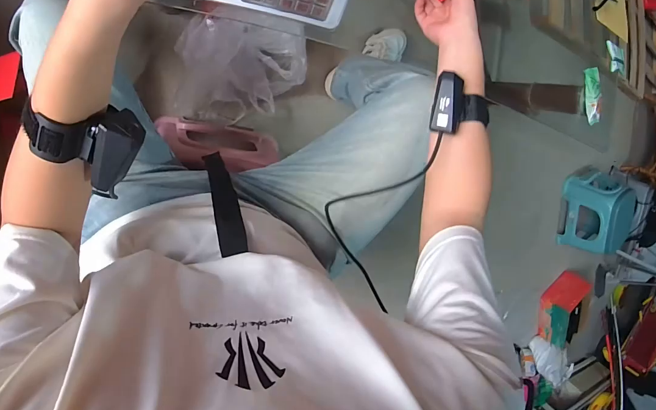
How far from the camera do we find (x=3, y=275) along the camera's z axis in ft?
0.663

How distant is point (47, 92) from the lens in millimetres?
195

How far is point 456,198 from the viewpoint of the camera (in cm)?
42.5

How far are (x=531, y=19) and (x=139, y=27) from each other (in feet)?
4.413

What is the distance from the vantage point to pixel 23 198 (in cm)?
24.0

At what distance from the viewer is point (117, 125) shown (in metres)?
0.231

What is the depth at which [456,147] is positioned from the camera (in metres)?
0.425

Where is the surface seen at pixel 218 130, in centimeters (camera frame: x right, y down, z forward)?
(-24.8, -16.8, 81.3)

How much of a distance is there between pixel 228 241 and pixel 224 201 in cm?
5.8

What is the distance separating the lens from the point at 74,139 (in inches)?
8.99

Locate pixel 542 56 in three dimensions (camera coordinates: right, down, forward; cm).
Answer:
(84.0, -48.7, 116.3)

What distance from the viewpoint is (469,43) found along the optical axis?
1.435 ft

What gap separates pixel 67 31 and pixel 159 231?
0.254 metres

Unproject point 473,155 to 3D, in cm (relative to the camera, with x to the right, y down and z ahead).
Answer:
(17.6, -5.2, 42.2)

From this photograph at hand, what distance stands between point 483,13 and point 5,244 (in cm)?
137.9

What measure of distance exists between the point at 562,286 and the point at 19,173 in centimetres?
227.1

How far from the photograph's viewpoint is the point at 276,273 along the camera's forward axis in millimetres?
366
